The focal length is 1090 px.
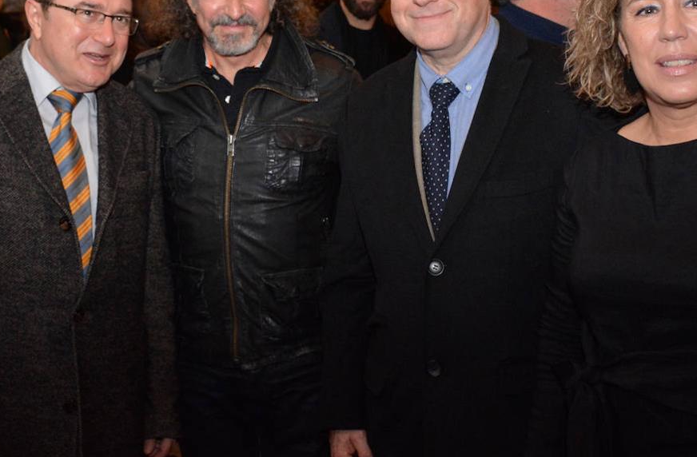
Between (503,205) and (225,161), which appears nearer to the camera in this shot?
(503,205)

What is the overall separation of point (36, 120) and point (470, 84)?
43.9 inches

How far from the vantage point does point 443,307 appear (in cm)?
257

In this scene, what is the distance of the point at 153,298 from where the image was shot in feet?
10.1

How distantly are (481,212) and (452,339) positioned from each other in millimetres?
307

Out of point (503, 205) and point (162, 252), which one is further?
point (162, 252)

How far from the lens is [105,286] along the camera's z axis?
2872 mm

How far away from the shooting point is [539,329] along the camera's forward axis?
2.52m

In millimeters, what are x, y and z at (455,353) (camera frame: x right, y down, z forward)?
(251, 293, 2578)

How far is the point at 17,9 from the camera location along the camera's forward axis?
10687mm

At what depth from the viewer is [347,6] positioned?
260 inches

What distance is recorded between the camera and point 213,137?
306 centimetres

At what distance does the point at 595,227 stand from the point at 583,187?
10 cm

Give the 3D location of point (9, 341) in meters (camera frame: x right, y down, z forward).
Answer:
(-0.86, 0.29, 2.81)

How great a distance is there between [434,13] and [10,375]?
141 cm

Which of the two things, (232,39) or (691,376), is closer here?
(691,376)

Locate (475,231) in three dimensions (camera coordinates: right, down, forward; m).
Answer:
(0.30, 0.01, 2.54)

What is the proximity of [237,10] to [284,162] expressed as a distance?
17.6 inches

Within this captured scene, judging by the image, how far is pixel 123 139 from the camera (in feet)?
9.70

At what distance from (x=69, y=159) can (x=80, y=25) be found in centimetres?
35

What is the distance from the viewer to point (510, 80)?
8.67 feet
